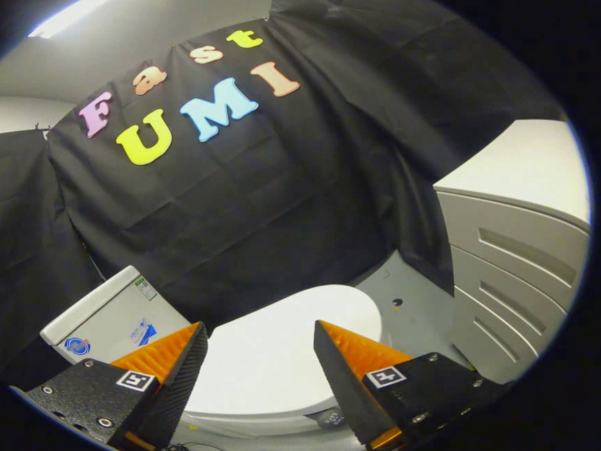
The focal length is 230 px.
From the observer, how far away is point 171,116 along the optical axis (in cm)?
101.9

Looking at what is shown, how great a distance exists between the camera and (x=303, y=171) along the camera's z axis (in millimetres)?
1140

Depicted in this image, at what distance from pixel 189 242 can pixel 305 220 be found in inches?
23.64

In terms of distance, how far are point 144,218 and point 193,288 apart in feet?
1.627

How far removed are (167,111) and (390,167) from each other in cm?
132.7

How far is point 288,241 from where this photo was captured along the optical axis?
1.132 metres

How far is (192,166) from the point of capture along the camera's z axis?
1037 millimetres

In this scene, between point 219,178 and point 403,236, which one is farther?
point 403,236

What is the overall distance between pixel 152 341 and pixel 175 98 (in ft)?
4.693

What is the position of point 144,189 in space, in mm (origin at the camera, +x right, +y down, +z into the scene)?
(-802, -228, 971)

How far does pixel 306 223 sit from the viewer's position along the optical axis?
114.9 centimetres

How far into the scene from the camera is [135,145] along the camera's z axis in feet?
3.195

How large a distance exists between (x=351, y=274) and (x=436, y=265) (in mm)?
478

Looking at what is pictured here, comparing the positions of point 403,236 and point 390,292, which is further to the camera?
point 403,236

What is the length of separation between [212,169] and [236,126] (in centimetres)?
30.0

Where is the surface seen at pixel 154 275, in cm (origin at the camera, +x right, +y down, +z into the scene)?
(-73.7, 29.7, 96.1)

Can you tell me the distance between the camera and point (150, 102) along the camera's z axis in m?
1.000

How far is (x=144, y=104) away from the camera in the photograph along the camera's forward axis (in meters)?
0.992

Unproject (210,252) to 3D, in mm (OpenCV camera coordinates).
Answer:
(-441, 152, 1051)

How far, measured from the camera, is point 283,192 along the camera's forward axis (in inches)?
44.02

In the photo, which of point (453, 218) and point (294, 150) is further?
point (294, 150)
